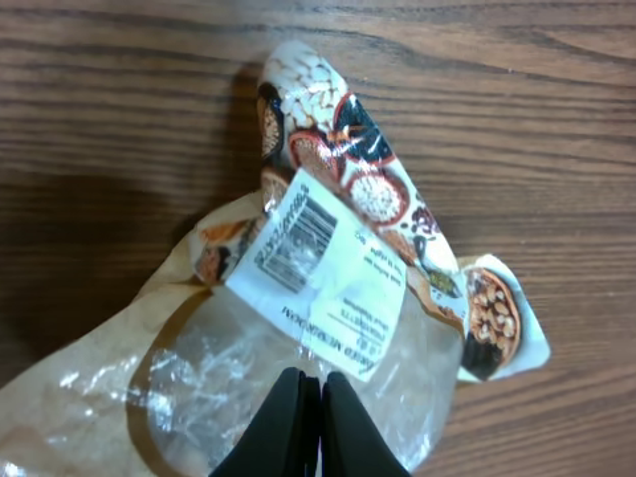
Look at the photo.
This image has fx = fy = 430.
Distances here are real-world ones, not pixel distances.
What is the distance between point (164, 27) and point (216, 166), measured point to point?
The direct distance between point (164, 27) and point (216, 166) works out to 5 centimeters.
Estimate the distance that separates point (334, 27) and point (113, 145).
From point (334, 27) to point (113, 145) it is 9 centimeters.
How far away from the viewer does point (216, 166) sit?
In camera coordinates, point (216, 166) has a depth of 16 centimeters.
